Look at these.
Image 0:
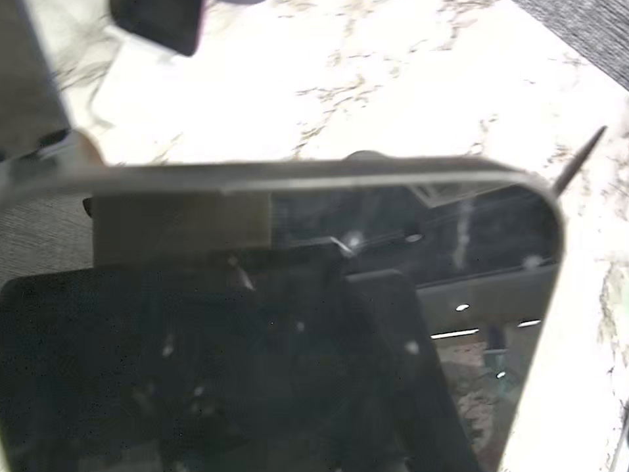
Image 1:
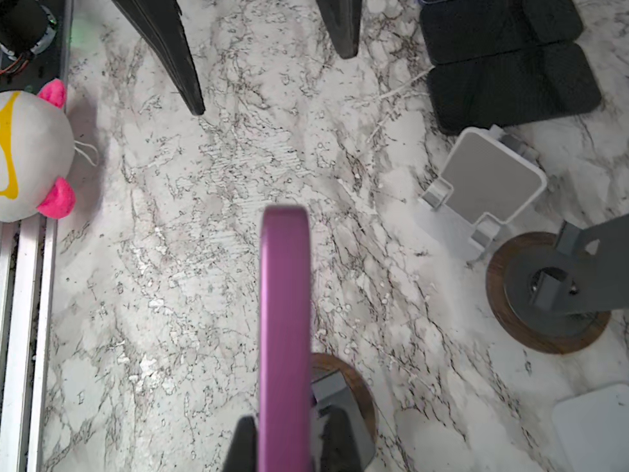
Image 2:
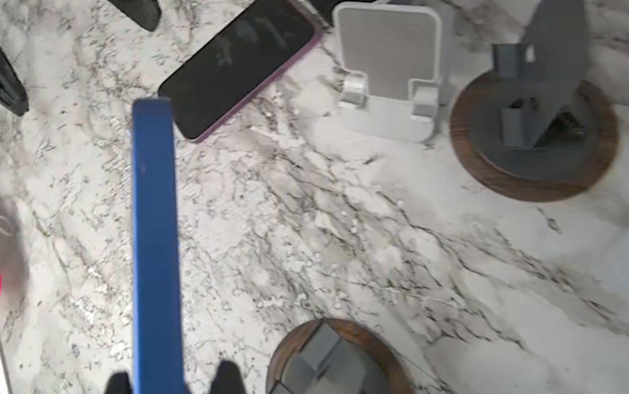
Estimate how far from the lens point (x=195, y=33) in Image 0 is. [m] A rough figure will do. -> 0.32 m
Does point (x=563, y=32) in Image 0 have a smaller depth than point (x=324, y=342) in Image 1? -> no
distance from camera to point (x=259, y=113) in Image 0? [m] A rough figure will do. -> 0.38 m
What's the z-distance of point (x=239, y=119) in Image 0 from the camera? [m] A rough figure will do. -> 0.37 m
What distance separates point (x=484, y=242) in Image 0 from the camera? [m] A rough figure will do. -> 0.05 m
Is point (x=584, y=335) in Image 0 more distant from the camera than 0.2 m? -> yes
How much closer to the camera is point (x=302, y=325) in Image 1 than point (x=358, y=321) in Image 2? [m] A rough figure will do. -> 0.34 m
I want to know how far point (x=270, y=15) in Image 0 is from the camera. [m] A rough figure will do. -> 0.42 m
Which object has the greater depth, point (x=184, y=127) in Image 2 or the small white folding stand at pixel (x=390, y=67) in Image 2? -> point (x=184, y=127) in Image 2
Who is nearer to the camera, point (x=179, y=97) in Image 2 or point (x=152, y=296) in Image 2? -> point (x=152, y=296) in Image 2
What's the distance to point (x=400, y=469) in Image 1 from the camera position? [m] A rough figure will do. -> 0.36 m
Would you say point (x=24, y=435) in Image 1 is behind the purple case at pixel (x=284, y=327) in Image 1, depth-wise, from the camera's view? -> yes
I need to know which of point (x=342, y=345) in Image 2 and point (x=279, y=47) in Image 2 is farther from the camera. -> point (x=279, y=47) in Image 2
